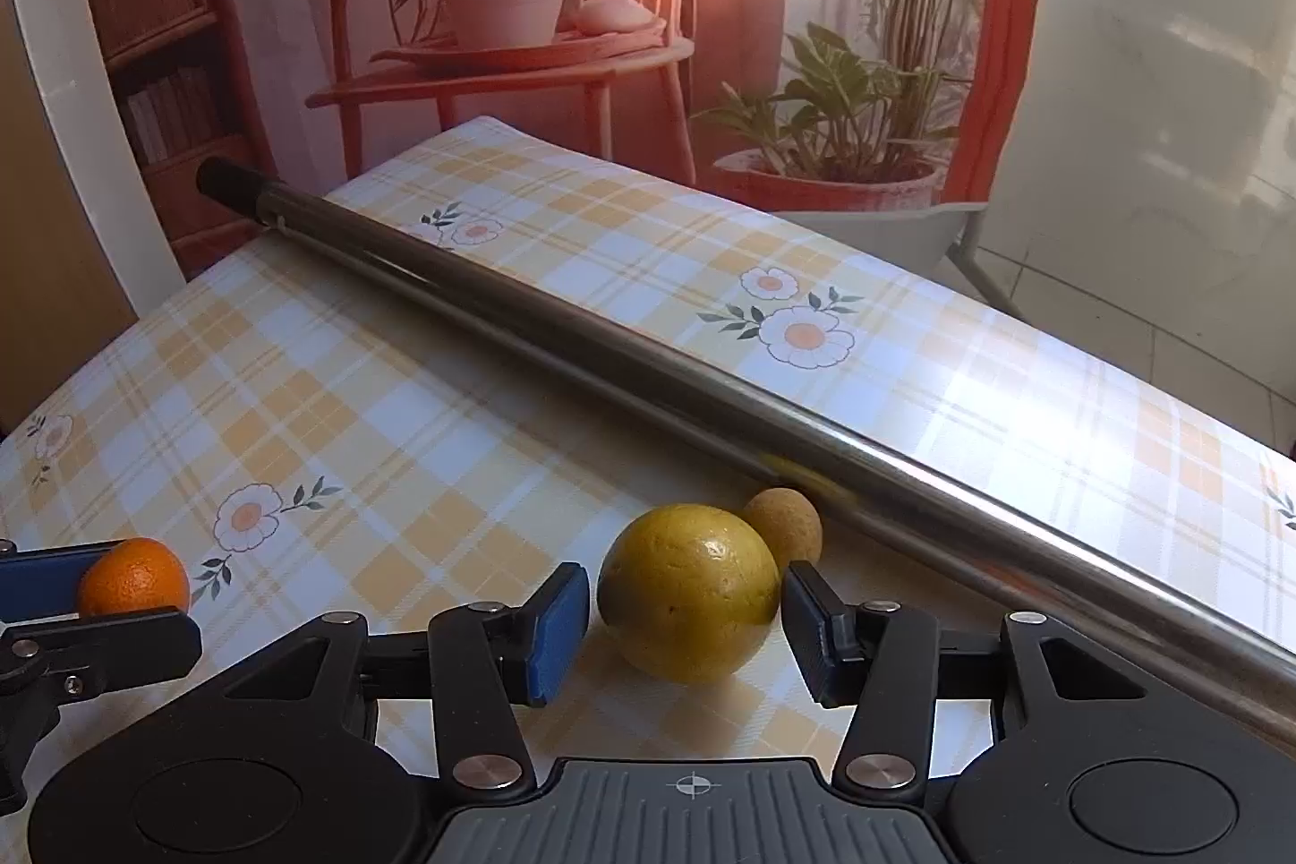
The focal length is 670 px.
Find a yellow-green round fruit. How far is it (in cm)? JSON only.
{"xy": [690, 591], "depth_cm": 14.6}
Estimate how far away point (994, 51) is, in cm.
74.9
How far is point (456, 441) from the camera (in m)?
0.231
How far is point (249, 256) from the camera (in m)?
0.323
